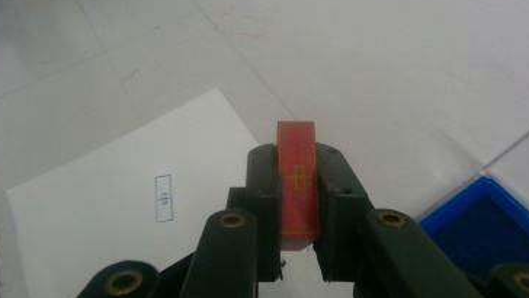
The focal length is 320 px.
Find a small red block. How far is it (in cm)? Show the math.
Pixel: (298, 186)
Endpoints: (295, 120), (301, 249)
Span in pixels = √((301 - 295)² + (249 - 120)²) = 129 px
Physical span ≈ 3.8 cm
Depth = focal length · physical span / span in pixels = 320 · 3.8 / 129 = 9.4 cm
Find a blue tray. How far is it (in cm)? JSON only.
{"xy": [499, 224], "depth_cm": 15.7}
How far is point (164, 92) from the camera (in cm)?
23.7
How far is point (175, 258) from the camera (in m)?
0.171
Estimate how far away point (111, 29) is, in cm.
27.8
